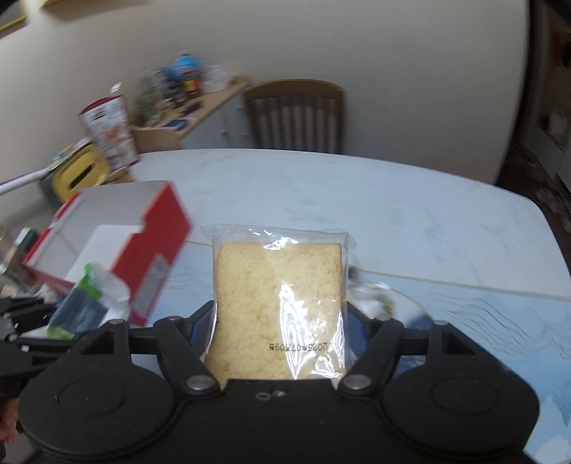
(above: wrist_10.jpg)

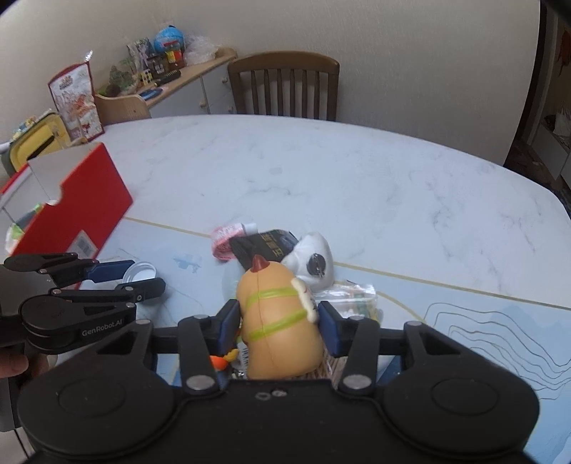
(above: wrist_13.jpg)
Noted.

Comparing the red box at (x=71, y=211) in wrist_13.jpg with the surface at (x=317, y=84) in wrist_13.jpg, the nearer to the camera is the red box at (x=71, y=211) in wrist_13.jpg.
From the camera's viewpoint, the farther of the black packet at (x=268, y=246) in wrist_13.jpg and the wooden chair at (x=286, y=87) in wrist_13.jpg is the wooden chair.
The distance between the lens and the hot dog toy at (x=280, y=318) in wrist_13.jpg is 12 cm.
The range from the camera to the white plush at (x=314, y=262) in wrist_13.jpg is 22 cm.
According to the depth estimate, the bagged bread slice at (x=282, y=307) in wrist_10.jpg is 13 cm from the camera.
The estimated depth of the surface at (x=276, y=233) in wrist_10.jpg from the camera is 16 cm.
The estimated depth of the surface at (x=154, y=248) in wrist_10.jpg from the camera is 36 cm.
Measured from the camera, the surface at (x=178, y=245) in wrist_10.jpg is 42 cm away.
